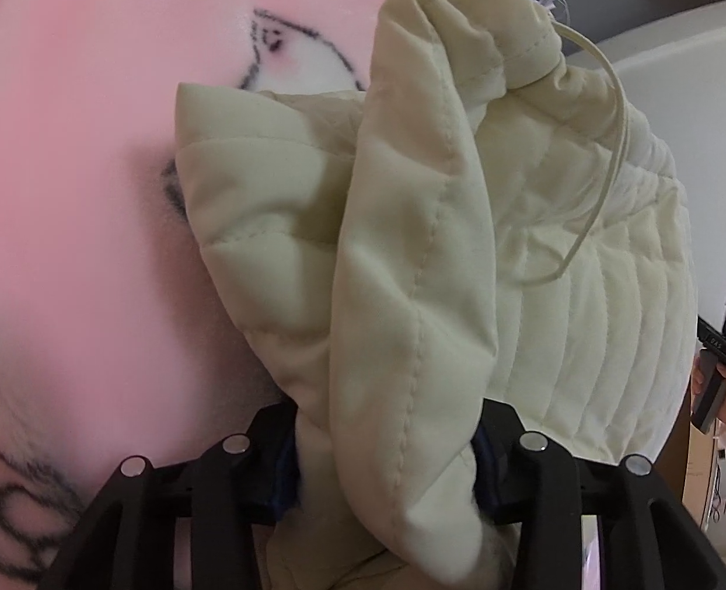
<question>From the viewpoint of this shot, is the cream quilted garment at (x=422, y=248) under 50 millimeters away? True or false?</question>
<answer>false</answer>
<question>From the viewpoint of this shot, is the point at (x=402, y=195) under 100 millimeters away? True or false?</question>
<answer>true</answer>
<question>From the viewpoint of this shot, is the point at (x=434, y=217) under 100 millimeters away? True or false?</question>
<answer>true</answer>
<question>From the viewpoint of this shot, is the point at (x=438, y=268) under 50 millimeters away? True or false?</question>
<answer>false</answer>
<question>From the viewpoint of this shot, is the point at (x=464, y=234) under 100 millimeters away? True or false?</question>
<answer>true</answer>
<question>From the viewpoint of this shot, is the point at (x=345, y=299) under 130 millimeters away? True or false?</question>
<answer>true</answer>
